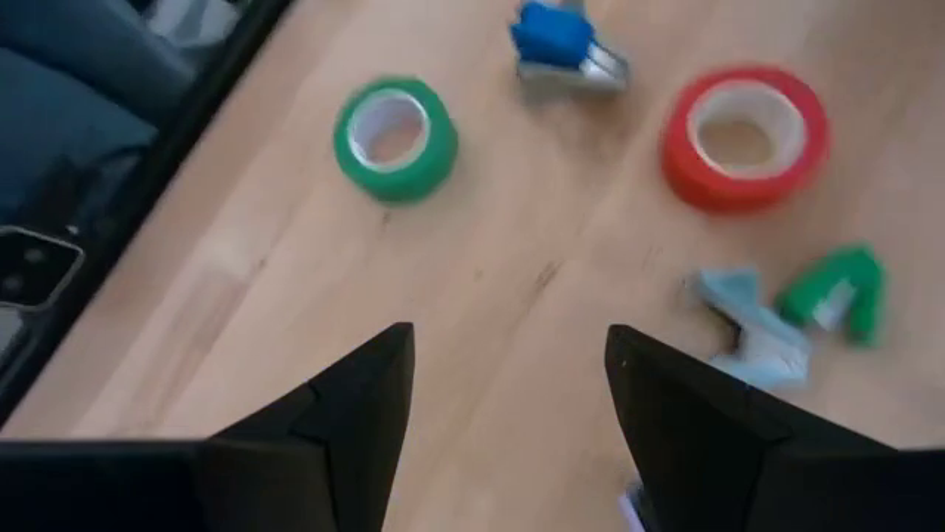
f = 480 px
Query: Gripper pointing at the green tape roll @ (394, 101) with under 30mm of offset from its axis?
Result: No
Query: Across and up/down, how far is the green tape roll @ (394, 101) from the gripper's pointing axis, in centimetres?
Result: Move the gripper 4.9cm left and 4.8cm up.
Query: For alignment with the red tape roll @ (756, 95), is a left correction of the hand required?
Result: No
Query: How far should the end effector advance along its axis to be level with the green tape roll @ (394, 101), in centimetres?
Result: Around 15.9cm to go.
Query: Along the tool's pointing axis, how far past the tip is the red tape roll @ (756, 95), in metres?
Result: Roughly 0.120m ahead of the tips.
